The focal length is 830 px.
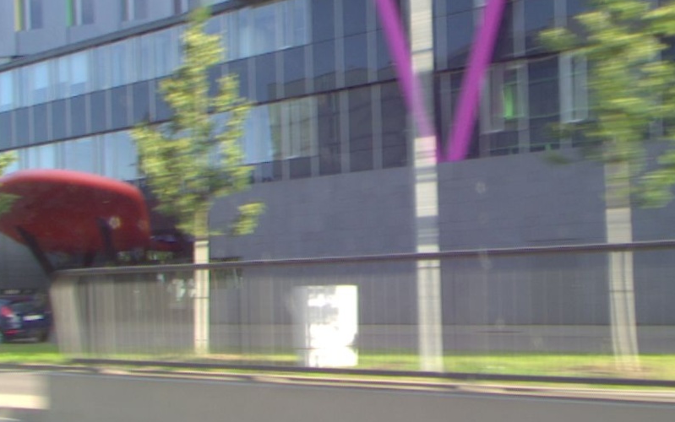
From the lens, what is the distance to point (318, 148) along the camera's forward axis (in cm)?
3021

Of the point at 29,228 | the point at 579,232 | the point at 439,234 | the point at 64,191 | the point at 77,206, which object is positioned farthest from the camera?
the point at 29,228

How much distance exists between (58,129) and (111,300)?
32.5 m

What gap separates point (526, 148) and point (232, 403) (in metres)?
19.8

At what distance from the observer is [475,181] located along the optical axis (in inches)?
994

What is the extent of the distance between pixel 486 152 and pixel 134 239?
15.9m

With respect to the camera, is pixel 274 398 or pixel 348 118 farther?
pixel 348 118

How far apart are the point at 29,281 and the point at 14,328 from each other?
17922 mm

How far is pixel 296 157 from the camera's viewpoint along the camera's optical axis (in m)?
30.8

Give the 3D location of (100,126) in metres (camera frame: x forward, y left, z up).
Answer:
(37.33, 10.06, 3.43)

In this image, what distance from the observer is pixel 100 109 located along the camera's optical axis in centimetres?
3704

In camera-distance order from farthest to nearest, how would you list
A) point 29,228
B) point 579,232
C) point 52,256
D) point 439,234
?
point 52,256 > point 29,228 > point 439,234 > point 579,232

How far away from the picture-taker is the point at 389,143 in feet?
93.3

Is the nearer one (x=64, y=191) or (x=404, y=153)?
(x=404, y=153)

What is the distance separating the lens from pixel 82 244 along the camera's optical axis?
36974mm

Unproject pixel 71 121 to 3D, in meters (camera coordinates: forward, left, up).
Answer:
(38.39, 11.60, 3.69)

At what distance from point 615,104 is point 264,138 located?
907 inches

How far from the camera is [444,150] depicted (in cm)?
2715

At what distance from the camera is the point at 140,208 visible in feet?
105

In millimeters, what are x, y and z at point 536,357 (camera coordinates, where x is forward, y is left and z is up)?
(14978, -3711, -2612)

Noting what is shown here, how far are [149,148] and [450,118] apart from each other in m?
12.7

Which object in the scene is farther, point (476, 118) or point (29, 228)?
point (29, 228)

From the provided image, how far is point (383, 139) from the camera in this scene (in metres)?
28.6
